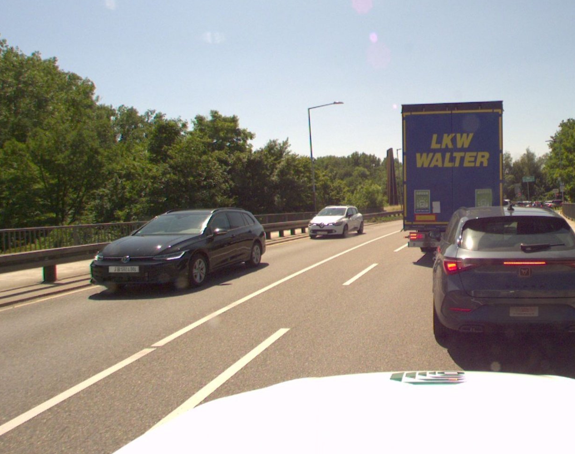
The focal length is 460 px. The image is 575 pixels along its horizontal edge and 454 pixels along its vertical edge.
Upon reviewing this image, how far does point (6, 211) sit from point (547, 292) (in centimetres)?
4319

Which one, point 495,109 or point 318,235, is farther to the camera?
point 318,235

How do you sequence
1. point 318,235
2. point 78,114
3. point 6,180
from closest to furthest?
point 318,235
point 6,180
point 78,114

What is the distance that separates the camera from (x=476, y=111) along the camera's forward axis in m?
10.5

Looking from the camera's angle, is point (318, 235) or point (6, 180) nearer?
point (318, 235)

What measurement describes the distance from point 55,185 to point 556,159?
56.6m

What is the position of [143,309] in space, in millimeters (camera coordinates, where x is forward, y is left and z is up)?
(7612, 1925, -1166)

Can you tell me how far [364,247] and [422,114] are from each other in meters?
5.89

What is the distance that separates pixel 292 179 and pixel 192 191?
6.78 m

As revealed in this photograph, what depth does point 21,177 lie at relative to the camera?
42.0 metres

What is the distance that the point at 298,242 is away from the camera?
65.0ft

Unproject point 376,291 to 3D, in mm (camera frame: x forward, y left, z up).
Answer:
(7757, -1544, -1102)

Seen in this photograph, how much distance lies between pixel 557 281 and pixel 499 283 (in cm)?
54

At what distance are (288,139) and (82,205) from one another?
17.7 metres

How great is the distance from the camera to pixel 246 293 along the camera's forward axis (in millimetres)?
8536

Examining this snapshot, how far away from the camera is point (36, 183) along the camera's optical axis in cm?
4280

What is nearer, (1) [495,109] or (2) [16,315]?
(2) [16,315]

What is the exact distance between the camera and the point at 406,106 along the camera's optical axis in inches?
442

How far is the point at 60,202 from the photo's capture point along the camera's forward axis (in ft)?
147

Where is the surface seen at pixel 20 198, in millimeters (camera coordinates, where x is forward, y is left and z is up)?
(41337, 18746, 2315)

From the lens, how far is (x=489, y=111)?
34.1 feet

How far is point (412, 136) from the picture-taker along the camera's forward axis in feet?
36.9

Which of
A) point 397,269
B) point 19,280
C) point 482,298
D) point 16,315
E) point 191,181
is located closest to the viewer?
point 482,298
